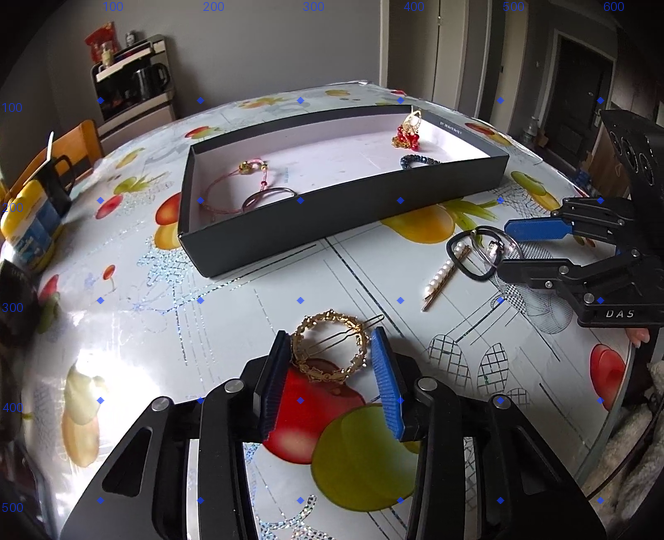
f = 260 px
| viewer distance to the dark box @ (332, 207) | 158 millimeters |
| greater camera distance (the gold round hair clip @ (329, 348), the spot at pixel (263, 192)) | the spot at pixel (263, 192) |
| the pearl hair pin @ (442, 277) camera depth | 147 millimeters |
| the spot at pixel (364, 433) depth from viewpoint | 99 millimeters |
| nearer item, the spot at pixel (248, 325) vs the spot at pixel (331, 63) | the spot at pixel (248, 325) |
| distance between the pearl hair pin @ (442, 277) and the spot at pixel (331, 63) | 1609 millimeters |
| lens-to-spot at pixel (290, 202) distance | 142 millimeters |
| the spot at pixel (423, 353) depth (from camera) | 122 millimeters |
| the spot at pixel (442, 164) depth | 166 millimeters |
